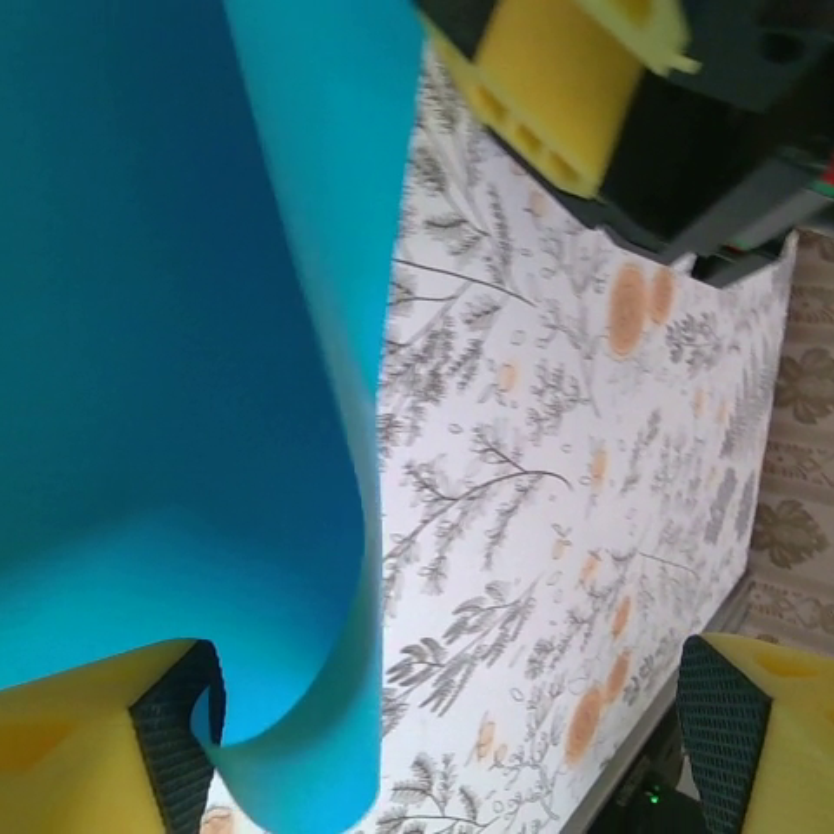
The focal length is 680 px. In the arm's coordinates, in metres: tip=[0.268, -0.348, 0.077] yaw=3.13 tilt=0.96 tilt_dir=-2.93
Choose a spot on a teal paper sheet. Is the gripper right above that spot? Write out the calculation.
Teal paper sheet: pixel (131, 303)
Going straight down, the gripper lands at: (194, 556)
Offset right in the image ≈ -0.007 m
Offset up in the image ≈ 0.048 m
Image right, in the arm's axes = (cos(yaw), sin(yaw)) = (cos(3.13), sin(3.13)) = (-1.000, 0.012)
Image up, in the arm's axes = (-sin(yaw), cos(yaw)) = (-0.012, -1.000)
Move = offset right × image right + offset up × image up = -0.007 × (-1.000, 0.012) + 0.048 × (-0.012, -1.000) = (0.006, -0.048) m
Target = tip + move = (0.268, -0.348) + (0.006, -0.048) = (0.274, -0.396) m
Length of the move = √(0.006² + (-0.048)²) = 0.048 m
Lined up (within 0.02 m)? 0.048 ≥ 0.02, so no
